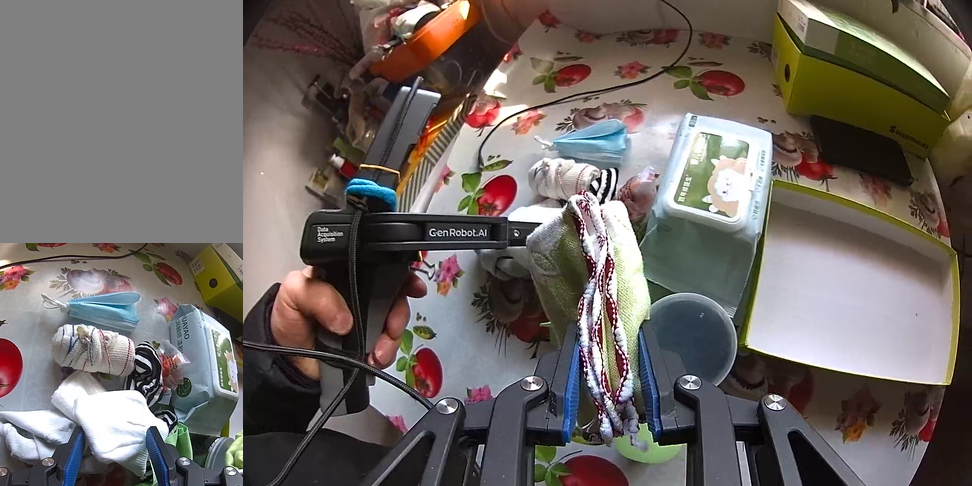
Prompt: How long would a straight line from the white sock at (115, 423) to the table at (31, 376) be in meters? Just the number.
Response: 0.102

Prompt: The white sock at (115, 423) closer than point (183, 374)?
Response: yes

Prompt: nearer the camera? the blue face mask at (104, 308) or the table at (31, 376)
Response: table

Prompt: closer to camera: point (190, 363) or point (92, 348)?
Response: point (92, 348)

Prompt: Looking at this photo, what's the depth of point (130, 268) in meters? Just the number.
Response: 0.256

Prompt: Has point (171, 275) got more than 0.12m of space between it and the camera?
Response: yes

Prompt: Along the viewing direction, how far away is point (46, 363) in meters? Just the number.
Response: 0.160

